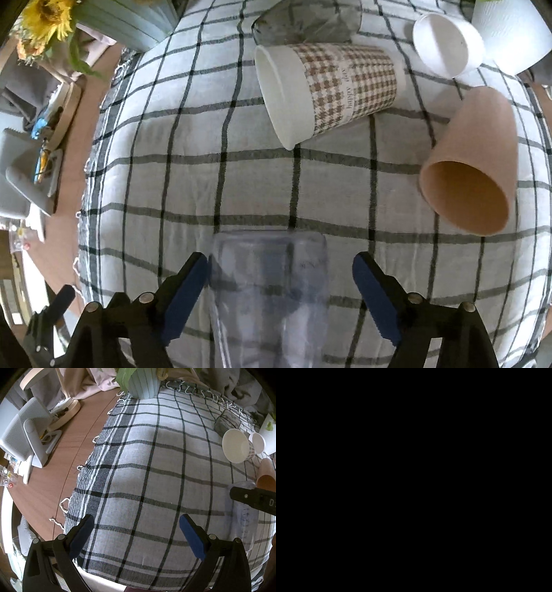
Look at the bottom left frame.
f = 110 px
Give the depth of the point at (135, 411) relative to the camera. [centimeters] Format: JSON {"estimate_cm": 23.1}
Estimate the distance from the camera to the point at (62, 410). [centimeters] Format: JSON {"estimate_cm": 24.6}
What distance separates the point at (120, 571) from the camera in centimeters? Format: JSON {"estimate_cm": 13.0}
